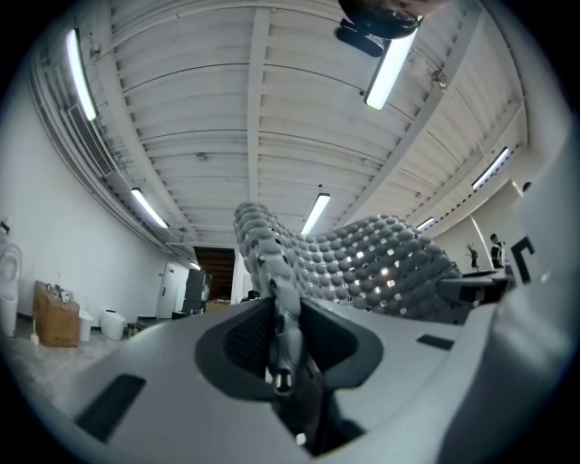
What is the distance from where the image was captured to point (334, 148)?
157.4cm

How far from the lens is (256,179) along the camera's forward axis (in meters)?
1.877

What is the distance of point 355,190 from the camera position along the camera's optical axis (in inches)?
88.97

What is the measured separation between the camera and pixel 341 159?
1.719 meters

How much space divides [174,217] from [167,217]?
9.09 inches

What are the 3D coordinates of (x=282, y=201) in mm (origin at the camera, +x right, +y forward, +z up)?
(-112, 2483, 559)

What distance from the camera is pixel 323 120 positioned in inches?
50.32

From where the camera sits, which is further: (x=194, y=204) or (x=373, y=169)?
(x=194, y=204)

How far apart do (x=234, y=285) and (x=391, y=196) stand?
13.731 ft

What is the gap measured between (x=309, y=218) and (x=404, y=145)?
1847mm

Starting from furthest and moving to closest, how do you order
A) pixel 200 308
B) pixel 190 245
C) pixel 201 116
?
pixel 190 245, pixel 200 308, pixel 201 116

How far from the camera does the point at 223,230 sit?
333.5 centimetres

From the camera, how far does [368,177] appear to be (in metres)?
1.973

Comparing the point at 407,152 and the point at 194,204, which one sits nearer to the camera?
the point at 407,152

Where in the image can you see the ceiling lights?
(390, 68)

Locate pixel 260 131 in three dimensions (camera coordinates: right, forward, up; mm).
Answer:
(-325, 1380, 1173)

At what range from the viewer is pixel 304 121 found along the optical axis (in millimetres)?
1294

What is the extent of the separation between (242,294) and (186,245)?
2.251 m
